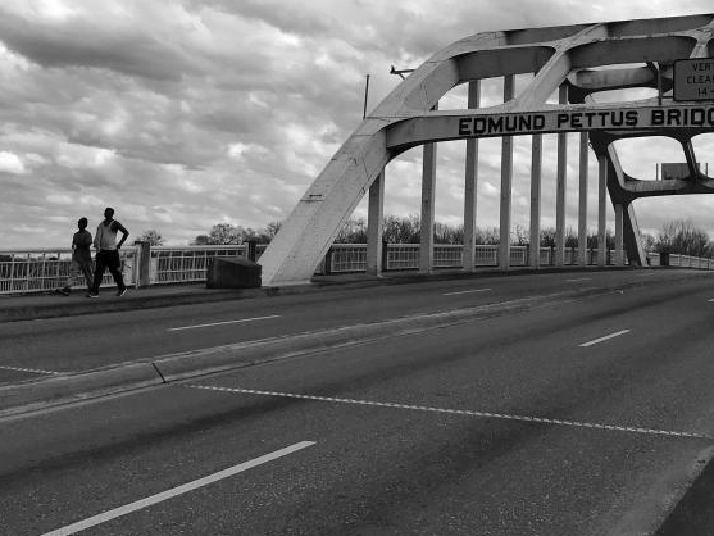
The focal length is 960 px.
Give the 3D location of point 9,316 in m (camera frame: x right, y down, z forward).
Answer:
(-6.56, 0.89, 18.39)

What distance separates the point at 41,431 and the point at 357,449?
9.32 ft

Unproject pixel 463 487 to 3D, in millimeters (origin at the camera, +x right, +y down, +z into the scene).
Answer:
(764, 1567, 6992)

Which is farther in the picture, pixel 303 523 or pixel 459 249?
pixel 459 249

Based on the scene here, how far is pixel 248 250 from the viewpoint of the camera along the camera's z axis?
3118 cm

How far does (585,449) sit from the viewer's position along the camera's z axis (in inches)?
329

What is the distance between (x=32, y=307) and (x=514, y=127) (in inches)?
673

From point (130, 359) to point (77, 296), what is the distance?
11409 millimetres

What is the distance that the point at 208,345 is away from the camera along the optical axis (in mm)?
14392

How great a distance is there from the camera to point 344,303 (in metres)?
23.3

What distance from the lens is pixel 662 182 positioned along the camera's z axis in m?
69.9

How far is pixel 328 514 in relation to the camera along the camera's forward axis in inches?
246

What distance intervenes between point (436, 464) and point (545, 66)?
1091 inches

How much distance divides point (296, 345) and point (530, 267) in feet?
112

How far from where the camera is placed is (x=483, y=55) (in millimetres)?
36472

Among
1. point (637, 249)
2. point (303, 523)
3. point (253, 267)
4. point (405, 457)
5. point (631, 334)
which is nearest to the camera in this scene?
point (303, 523)

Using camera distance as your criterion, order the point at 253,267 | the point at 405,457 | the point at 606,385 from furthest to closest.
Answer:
the point at 253,267
the point at 606,385
the point at 405,457

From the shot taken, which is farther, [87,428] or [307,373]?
[307,373]

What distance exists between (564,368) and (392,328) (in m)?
4.39

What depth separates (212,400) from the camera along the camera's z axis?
33.7 ft

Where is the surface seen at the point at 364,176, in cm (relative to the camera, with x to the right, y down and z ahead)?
(26, -305, 3167)

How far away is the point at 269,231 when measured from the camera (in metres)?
69.3

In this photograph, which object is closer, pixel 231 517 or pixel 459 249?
pixel 231 517
